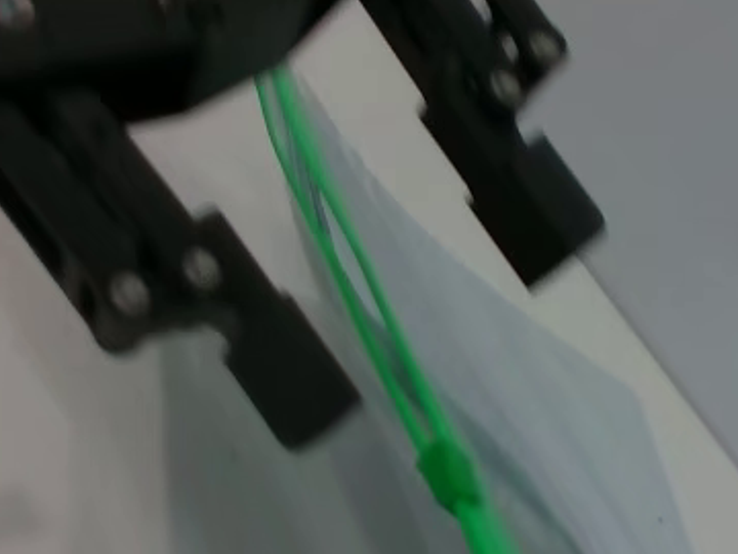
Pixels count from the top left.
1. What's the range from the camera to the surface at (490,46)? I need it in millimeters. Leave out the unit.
201
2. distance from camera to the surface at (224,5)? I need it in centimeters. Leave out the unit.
17.1
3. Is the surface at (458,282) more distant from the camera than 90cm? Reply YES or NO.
NO
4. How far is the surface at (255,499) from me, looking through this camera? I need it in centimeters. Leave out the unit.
35.7
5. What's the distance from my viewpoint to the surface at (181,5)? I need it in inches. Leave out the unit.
6.6
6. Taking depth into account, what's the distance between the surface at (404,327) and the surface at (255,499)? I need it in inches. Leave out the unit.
4.7
